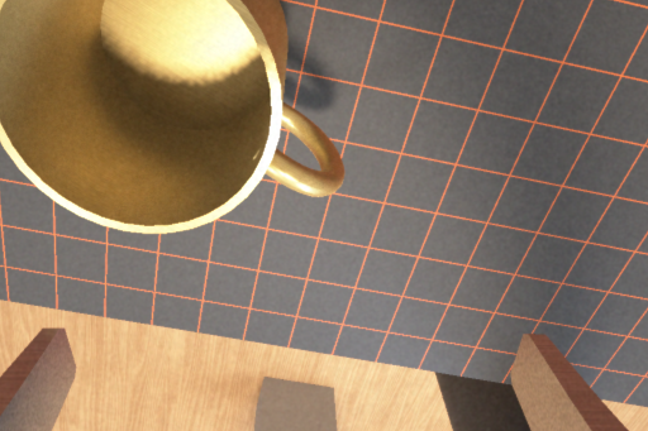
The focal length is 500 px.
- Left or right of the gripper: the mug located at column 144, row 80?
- Left
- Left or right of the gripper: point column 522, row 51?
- Right
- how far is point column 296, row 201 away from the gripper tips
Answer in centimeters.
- 18.6 cm
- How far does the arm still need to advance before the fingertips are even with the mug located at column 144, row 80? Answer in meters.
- 0.173 m
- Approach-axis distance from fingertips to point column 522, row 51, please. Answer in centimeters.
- 17.6 cm
